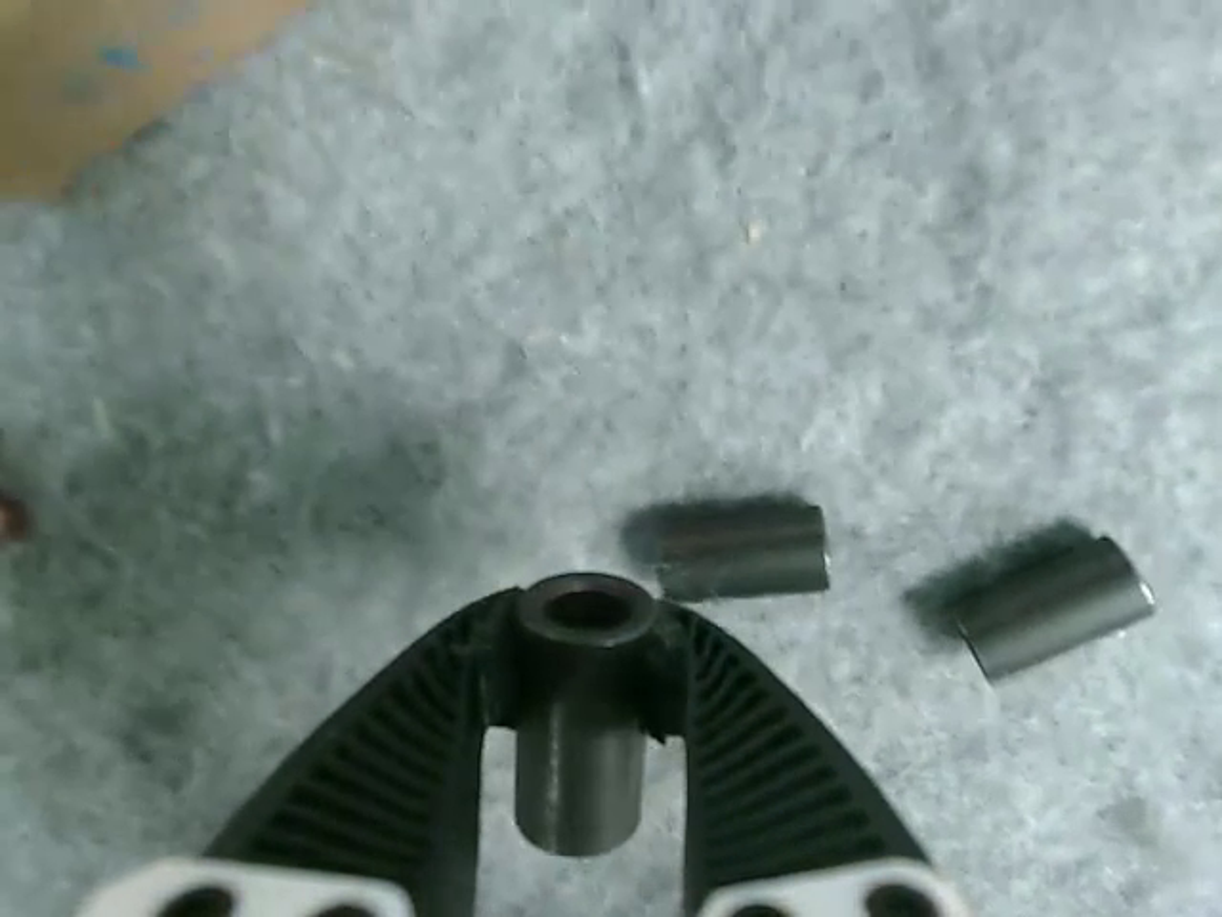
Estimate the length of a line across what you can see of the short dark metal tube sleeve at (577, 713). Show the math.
Physical size ≈ 1.5 cm
Edge pixels: (520, 713), (638, 715)
Size in pixels = √((638 - 520)² + (715 - 713)²) = 118 px
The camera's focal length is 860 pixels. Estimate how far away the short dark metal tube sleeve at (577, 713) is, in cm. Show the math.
Distance = focal length × physical size / size in pixels = 860 × 1.5 / 118 = 10.9 cm
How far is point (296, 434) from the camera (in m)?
0.186
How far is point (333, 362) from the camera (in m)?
0.181
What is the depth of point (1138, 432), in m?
0.167
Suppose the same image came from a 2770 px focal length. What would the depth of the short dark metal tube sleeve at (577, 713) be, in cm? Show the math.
Distance = focal length × physical size / size in pixels = 2770 × 1.5 / 118 = 35.2 cm
